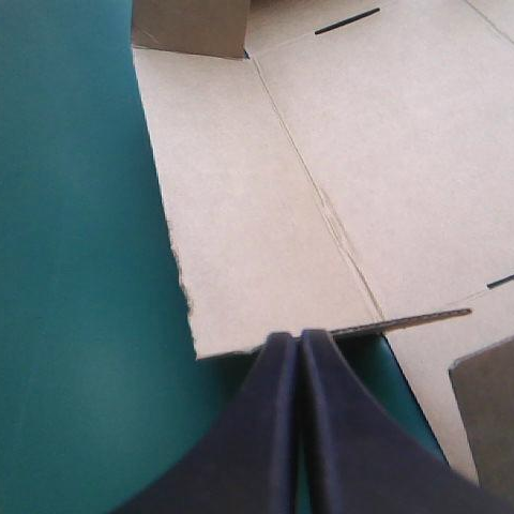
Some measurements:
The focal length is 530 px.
Tell me the sideways offset of the box located at [381, 161] relative to the end effector. Report lengths in inches. Format: JSON Positive means right.
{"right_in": 2.4}
What's the depth to the box located at [381, 161]? Report lengths in inches. Format: JSON
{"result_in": 13.7}
